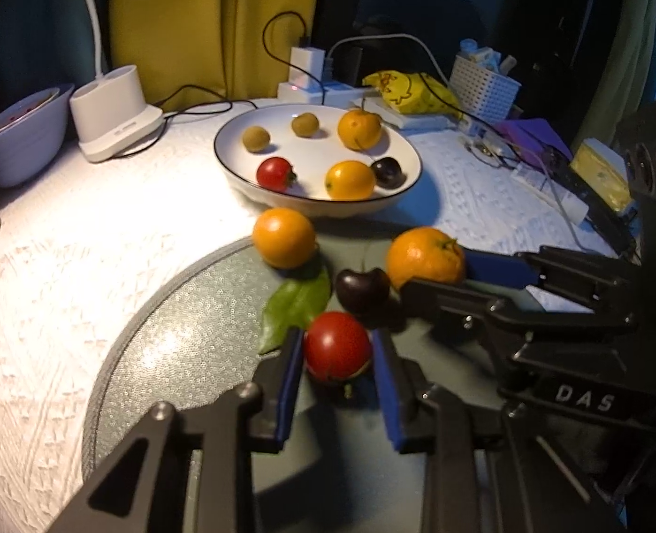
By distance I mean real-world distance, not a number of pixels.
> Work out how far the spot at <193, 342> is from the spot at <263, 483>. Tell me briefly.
About 0.075 metres apart.
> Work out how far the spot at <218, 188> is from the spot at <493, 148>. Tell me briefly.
About 0.366 metres apart.
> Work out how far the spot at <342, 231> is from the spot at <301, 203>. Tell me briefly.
About 0.038 metres apart.
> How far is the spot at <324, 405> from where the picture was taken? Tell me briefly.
Maybe 0.121 metres.
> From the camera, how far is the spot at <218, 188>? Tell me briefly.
The spot at <218, 188> sits about 0.210 metres away.
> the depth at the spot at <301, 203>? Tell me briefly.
Close to 0.172 metres.
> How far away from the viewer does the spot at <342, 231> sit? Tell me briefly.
Its depth is about 0.195 metres.
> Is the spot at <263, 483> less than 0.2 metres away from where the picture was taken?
Yes
